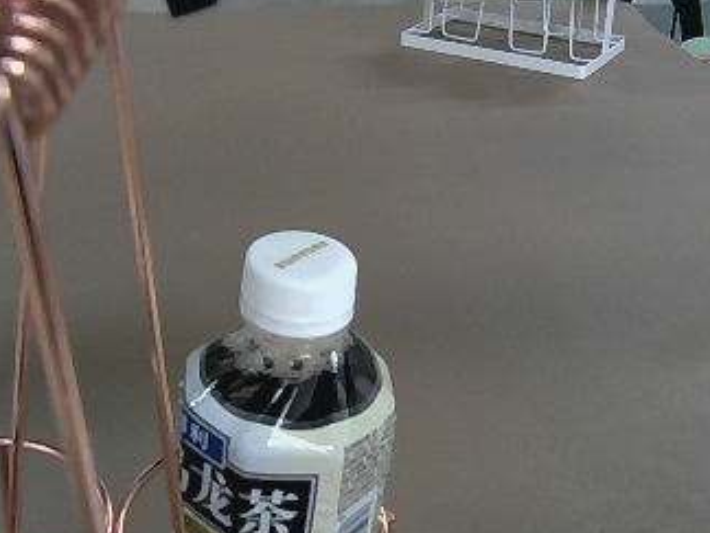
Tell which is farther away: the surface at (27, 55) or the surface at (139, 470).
the surface at (139, 470)
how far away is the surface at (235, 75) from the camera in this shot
109.5 cm
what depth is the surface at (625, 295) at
69.2 cm
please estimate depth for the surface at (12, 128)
12.4 cm
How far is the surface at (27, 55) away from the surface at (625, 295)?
61.2 cm
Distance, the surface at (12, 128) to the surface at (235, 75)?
99.2 cm
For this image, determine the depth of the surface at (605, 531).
49.0 cm
